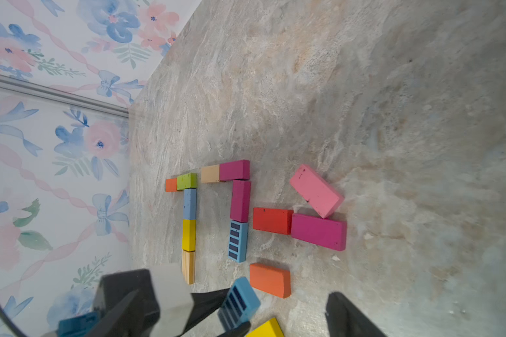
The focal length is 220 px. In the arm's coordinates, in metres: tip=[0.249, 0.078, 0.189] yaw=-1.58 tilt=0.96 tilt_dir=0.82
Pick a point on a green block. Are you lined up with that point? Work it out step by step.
Green block: at (186, 180)
Where the gripper would land if it went straight down: (375, 250)
Error right in the picture ≈ -0.350 m
Error up in the picture ≈ 0.095 m
Picture right, in the arm's axes = (cos(yaw), sin(yaw)) = (cos(-1.58), sin(-1.58)) = (-0.009, -1.000)
Picture up, in the arm's axes = (-sin(yaw), cos(yaw)) = (1.000, -0.009)
Move = error right × picture right + error up × picture up = -0.350 × (-0.009, -1.000) + 0.095 × (1.000, -0.009) = (0.098, 0.349) m
New position = tip + move = (0.249, 0.078) + (0.098, 0.349) = (0.347, 0.427) m
Distance to move = √(0.098² + 0.349²) = 0.362 m
Lined up (within 0.02 m)? 0.362 ≥ 0.02, so no
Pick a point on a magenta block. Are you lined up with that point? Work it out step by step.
Magenta block: at (316, 230)
Where the gripper would land if it went straight down: (375, 250)
Error right in the picture ≈ -0.054 m
Error up in the picture ≈ 0.016 m
Picture right, in the arm's axes = (cos(yaw), sin(yaw)) = (cos(-1.58), sin(-1.58)) = (-0.009, -1.000)
Picture up, in the arm's axes = (-sin(yaw), cos(yaw)) = (1.000, -0.009)
Move = error right × picture right + error up × picture up = -0.054 × (-0.009, -1.000) + 0.016 × (1.000, -0.009) = (0.016, 0.054) m
New position = tip + move = (0.249, 0.078) + (0.016, 0.054) = (0.265, 0.132) m
Distance to move = √(0.016² + 0.054²) = 0.056 m
Lined up (within 0.02 m)? 0.056 ≥ 0.02, so no
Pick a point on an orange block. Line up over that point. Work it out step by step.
Orange block: at (269, 279)
Where the gripper would land if it went straight down: (375, 250)
Error right in the picture ≈ -0.127 m
Error up in the picture ≈ -0.050 m
Picture right, in the arm's axes = (cos(yaw), sin(yaw)) = (cos(-1.58), sin(-1.58)) = (-0.009, -1.000)
Picture up, in the arm's axes = (-sin(yaw), cos(yaw)) = (1.000, -0.009)
Move = error right × picture right + error up × picture up = -0.127 × (-0.009, -1.000) + (-0.050) × (1.000, -0.009) = (-0.049, 0.127) m
New position = tip + move = (0.249, 0.078) + (-0.049, 0.127) = (0.200, 0.205) m
Distance to move = √((-0.049)² + 0.127²) = 0.136 m
Lined up to begin with (within 0.02 m)? 0.136 ≥ 0.02, so no
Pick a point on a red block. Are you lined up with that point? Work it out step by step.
Red block: at (271, 219)
Where the gripper would land if it went straight down: (375, 250)
Error right in the picture ≈ -0.120 m
Error up in the picture ≈ 0.025 m
Picture right, in the arm's axes = (cos(yaw), sin(yaw)) = (cos(-1.58), sin(-1.58)) = (-0.009, -1.000)
Picture up, in the arm's axes = (-sin(yaw), cos(yaw)) = (1.000, -0.009)
Move = error right × picture right + error up × picture up = -0.120 × (-0.009, -1.000) + 0.025 × (1.000, -0.009) = (0.026, 0.120) m
New position = tip + move = (0.249, 0.078) + (0.026, 0.120) = (0.275, 0.198) m
Distance to move = √(0.026² + 0.120²) = 0.123 m
Lined up (within 0.02 m)? 0.123 ≥ 0.02, so no
